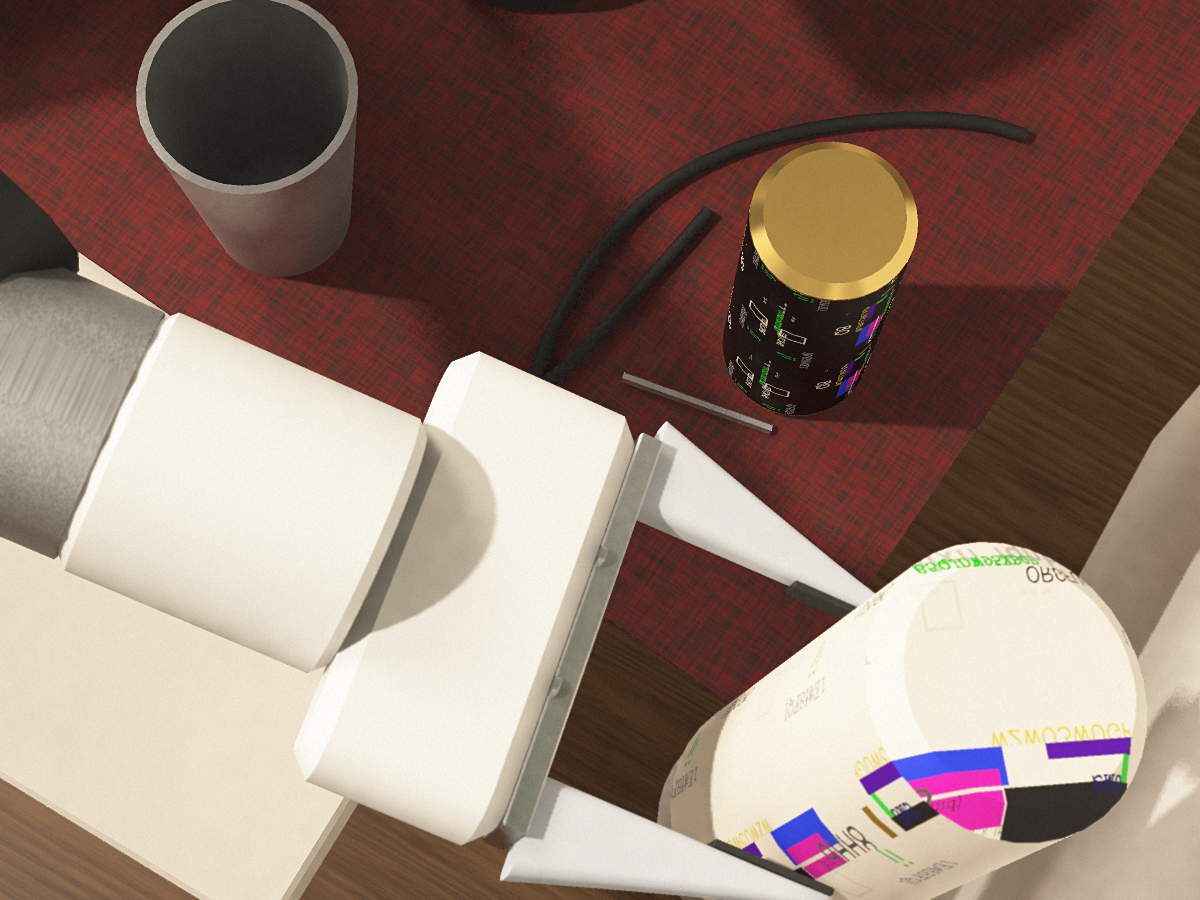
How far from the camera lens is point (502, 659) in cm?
55.2

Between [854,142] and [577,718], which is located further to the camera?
[577,718]

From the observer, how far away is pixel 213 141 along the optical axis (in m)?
0.880

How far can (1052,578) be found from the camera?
0.529 m

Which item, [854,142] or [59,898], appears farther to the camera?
[59,898]

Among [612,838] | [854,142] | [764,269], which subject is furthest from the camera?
[854,142]

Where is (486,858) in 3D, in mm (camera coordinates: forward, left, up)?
(1536, 71, -254)

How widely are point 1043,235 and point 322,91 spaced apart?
0.887 feet

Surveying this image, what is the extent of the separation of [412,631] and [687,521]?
0.077 m

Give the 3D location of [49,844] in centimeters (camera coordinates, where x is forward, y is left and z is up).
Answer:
(153.3, 34.2, -24.5)

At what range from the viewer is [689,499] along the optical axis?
0.589 metres

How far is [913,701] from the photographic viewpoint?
1.667ft

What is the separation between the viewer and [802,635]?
0.870m

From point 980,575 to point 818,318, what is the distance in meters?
0.270

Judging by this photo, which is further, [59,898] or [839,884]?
[59,898]

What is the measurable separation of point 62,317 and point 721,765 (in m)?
0.188

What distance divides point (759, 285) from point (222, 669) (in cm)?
23.8

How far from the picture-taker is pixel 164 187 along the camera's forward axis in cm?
91.1

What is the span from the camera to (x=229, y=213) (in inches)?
32.34

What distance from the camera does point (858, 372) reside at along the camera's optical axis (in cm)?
86.5

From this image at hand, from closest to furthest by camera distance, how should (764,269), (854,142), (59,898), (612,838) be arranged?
(612,838) < (764,269) < (854,142) < (59,898)

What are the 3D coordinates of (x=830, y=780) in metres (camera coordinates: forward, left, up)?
(0.535, -0.050, -0.072)

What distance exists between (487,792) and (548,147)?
42.2cm
